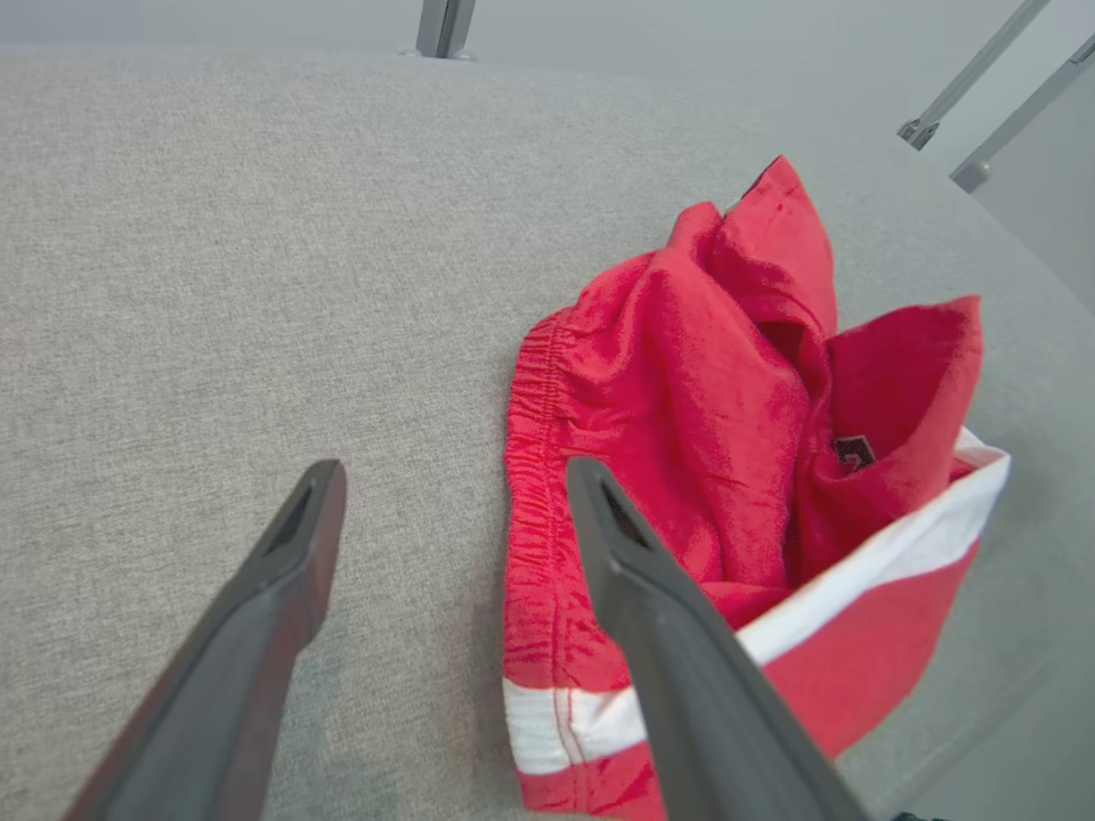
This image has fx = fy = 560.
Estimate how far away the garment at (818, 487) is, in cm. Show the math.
True span ≈ 16.8 cm
Opposite edges: (510, 486), (999, 489)
Span in pixels = √((999 - 510)² + (489 - 486)²) = 489 px
Depth = focal length × true span / span in pixels = 560 × 16.8 / 489 = 19.2 cm
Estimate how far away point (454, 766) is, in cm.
16.1
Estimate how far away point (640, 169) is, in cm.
34.5
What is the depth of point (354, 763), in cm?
15.4
